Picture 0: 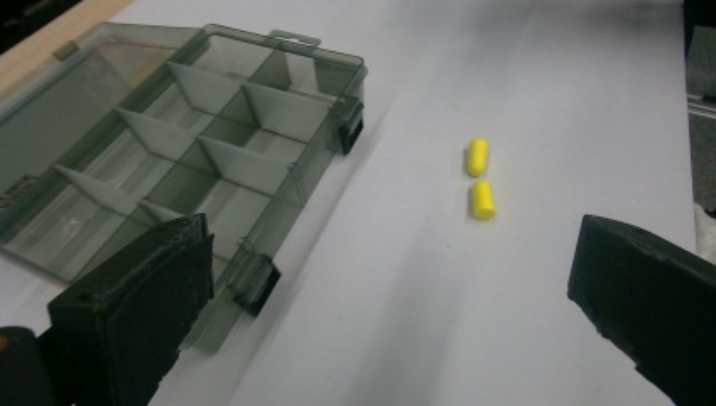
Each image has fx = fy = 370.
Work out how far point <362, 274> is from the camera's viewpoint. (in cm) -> 21.0 centimetres
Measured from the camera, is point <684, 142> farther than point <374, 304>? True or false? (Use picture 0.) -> true
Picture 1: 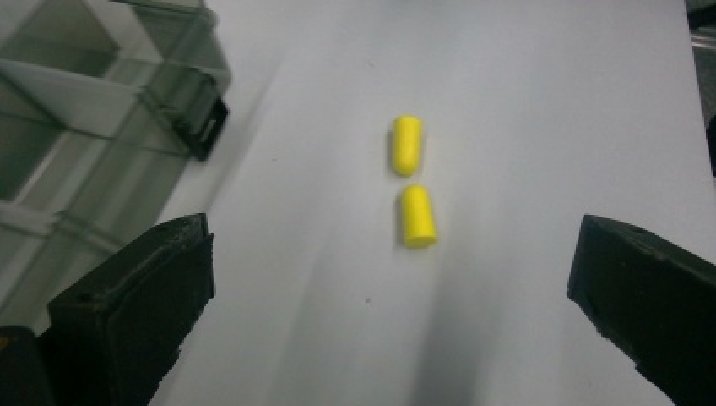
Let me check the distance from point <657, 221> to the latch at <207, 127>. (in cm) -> 19.2 centimetres
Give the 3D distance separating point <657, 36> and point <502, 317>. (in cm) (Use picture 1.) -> 17.9 centimetres
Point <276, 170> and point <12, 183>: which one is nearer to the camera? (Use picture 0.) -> point <276, 170>
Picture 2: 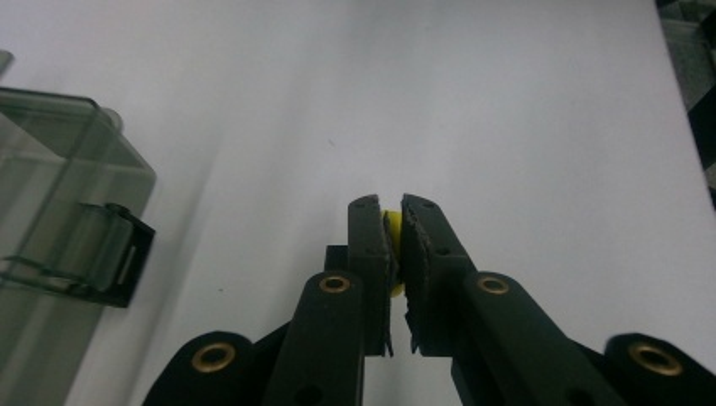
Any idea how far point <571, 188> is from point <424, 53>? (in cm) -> 9.1 centimetres
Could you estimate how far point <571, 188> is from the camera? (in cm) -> 15.1 centimetres
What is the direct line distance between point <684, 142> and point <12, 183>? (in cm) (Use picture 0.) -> 46.3 centimetres
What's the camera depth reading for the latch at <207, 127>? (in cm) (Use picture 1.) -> 15.2 centimetres
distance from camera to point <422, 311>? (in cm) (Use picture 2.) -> 7.7 centimetres
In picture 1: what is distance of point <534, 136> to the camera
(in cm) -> 16.9 centimetres
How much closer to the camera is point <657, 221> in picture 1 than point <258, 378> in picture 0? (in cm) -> 3.2 centimetres
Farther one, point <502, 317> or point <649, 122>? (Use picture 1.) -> point <649, 122>
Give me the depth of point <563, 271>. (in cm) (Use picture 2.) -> 13.7 centimetres
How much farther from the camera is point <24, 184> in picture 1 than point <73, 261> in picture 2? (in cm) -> 5.8 centimetres
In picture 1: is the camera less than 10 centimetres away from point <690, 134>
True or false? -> false
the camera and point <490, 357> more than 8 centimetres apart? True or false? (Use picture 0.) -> true
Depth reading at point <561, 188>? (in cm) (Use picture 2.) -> 15.1 centimetres
